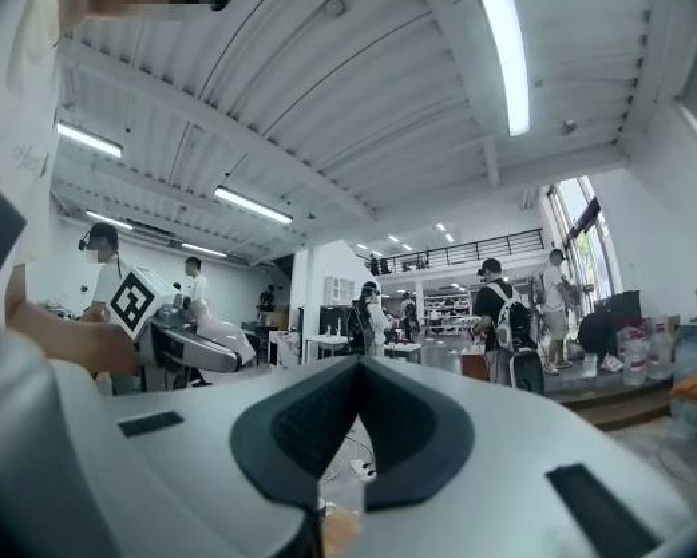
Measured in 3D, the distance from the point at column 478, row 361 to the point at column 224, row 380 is 11.9 feet.
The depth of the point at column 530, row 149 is 4.9 feet.
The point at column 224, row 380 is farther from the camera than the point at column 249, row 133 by 4.5 feet.
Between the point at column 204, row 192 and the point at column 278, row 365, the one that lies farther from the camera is the point at column 278, row 365.
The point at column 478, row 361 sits 5.9 feet from the camera.
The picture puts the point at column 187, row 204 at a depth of 8.7 feet.
